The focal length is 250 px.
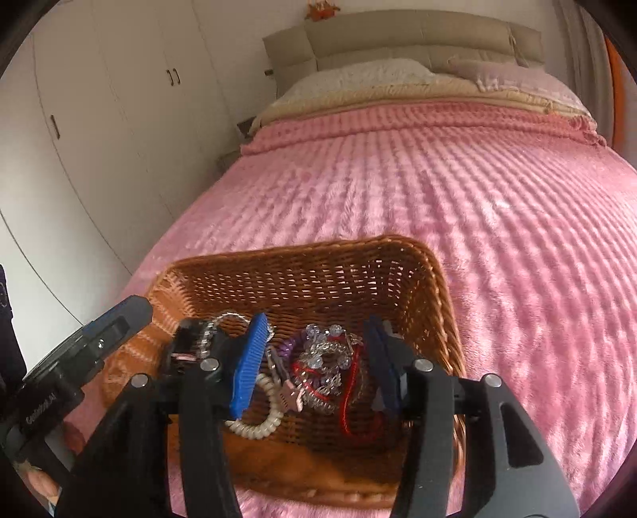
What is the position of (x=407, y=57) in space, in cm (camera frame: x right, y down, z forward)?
(50.0, -112.4, 95.9)

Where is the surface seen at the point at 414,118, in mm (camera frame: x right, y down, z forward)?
(316, -462, 665)

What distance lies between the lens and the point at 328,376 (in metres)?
0.152

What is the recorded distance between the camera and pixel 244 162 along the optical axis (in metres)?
0.712

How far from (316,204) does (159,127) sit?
1.247 meters

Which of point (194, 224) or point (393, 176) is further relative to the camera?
point (194, 224)

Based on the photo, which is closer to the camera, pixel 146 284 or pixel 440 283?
pixel 440 283

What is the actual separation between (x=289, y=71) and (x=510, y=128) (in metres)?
1.264

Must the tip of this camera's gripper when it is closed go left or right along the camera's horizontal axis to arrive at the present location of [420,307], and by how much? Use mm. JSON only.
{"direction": "right", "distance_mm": 70}

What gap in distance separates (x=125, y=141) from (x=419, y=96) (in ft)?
4.327

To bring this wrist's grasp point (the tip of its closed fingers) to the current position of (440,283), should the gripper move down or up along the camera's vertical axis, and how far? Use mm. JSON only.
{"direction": "up", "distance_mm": 20}

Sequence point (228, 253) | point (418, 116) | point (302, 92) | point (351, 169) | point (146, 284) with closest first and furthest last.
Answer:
point (228, 253)
point (146, 284)
point (351, 169)
point (418, 116)
point (302, 92)

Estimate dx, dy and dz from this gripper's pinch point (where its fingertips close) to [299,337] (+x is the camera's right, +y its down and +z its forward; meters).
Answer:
(-0.016, 0.025, 0.058)

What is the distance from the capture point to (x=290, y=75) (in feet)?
3.910

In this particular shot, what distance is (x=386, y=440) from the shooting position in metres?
0.125

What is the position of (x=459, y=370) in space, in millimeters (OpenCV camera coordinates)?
(73, 57, 102)

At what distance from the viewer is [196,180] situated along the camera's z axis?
4.381ft

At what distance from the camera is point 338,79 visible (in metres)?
0.819

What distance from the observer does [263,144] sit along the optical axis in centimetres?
77.5

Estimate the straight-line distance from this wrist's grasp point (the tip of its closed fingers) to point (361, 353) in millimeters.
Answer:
54

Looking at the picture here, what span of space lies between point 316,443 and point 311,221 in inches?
11.17

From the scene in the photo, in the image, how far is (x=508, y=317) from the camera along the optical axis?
0.542 feet

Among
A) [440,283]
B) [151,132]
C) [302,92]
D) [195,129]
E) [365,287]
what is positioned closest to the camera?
[440,283]

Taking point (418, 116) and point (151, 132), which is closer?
point (418, 116)

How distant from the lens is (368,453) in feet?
0.404

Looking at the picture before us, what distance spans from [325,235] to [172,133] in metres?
1.355

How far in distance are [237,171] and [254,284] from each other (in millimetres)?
544
